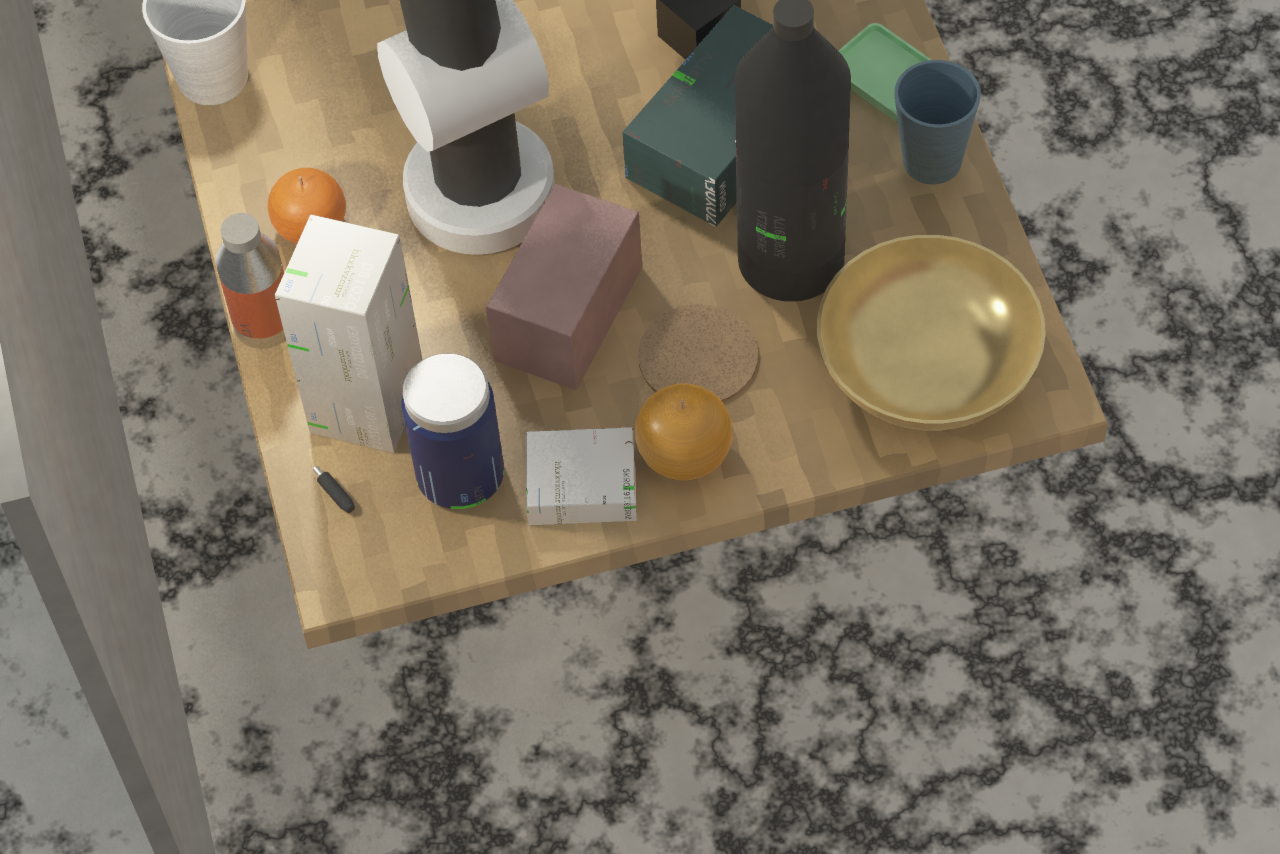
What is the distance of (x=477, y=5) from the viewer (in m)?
2.217

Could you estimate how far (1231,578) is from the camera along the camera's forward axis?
301.4 cm

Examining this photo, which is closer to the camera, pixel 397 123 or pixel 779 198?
pixel 779 198

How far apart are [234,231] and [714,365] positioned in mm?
396

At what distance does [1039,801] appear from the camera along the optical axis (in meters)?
2.889

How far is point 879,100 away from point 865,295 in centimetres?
21.0

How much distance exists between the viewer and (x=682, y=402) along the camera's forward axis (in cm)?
223.1

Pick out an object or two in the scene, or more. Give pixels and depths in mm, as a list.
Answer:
- cup (935, 118): 2435 mm
- jar (452, 431): 2184 mm

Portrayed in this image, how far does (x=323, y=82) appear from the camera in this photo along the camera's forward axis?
2515 mm

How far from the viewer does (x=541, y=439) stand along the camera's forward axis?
2278 millimetres

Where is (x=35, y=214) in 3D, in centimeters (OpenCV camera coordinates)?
(-55.4, -19.5, 267.0)

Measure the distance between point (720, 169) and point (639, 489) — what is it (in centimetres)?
28.0

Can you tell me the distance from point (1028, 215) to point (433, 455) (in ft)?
4.072

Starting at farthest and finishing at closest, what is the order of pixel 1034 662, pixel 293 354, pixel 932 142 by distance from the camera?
pixel 1034 662 → pixel 932 142 → pixel 293 354

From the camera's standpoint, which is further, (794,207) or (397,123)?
(397,123)

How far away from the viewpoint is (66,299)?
2.791 meters

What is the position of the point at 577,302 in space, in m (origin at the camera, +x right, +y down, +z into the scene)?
(-0.049, -0.098, 2.286)

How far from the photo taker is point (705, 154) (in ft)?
7.799
